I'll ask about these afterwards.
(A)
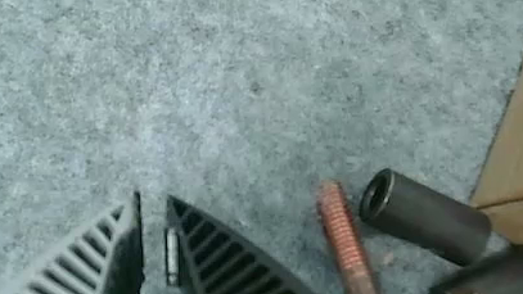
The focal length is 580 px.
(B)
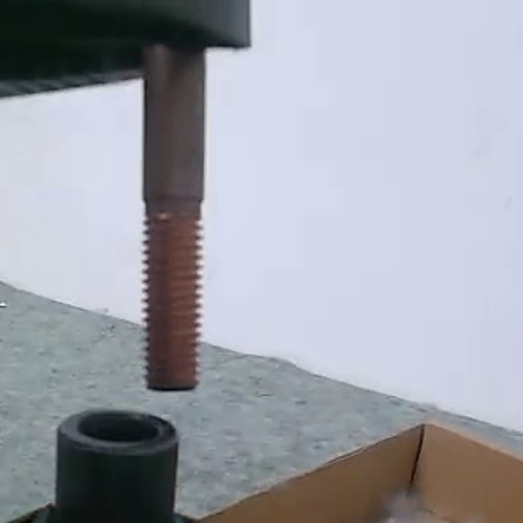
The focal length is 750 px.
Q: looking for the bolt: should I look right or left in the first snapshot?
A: right
